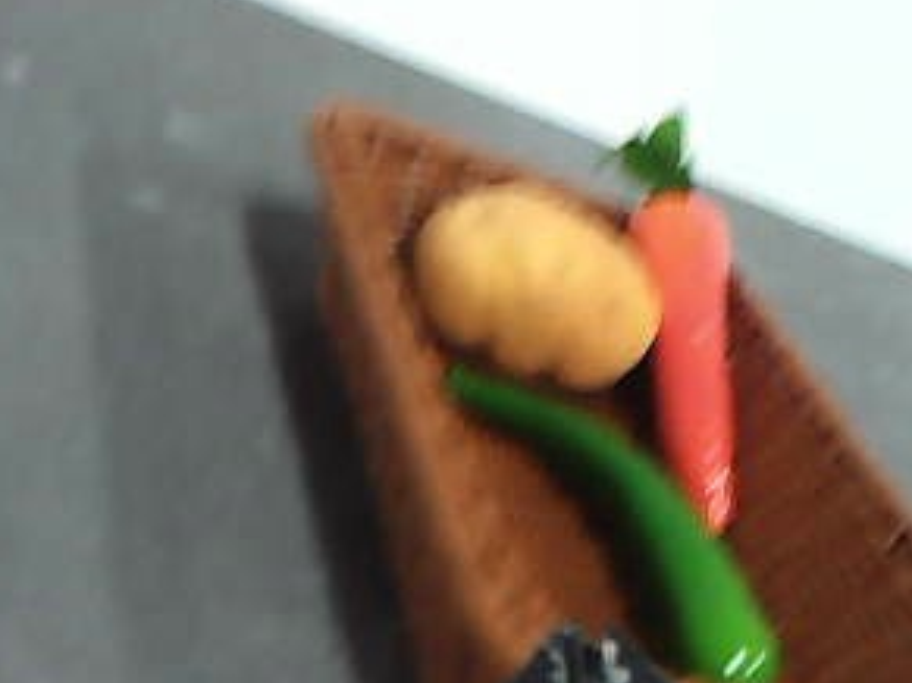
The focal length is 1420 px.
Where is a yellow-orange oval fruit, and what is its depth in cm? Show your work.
Location: (537, 286)
Edges: (420, 225), (650, 340)
Apparent span = sqrt((650 - 420)**2 + (340 - 225)**2) = 257 px
True span ~ 9.2 cm
Depth = focal length * true span / apparent span = 1420 * 9.2 / 257 = 50.8 cm
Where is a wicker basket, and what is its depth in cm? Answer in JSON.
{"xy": [474, 546], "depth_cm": 32.3}
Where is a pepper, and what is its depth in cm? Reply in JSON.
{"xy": [628, 518], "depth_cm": 44.1}
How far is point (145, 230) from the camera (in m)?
0.494
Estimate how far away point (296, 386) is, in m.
0.462
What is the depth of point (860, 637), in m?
0.454
